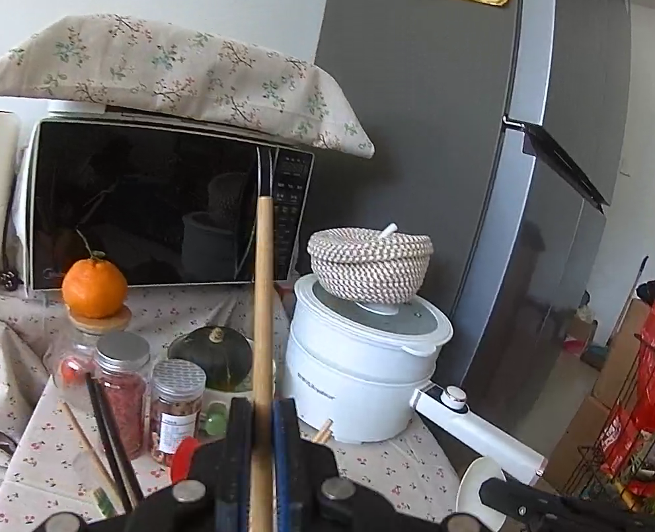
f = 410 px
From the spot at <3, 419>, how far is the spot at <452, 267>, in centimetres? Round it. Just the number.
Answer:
78
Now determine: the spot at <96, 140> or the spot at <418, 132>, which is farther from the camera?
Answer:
spot at <418, 132>
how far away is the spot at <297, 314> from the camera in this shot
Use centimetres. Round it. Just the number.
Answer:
56
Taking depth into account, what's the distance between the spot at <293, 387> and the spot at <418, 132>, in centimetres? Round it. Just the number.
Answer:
52
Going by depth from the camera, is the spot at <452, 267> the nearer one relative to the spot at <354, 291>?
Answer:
No.
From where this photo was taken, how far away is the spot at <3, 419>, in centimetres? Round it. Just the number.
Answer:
44
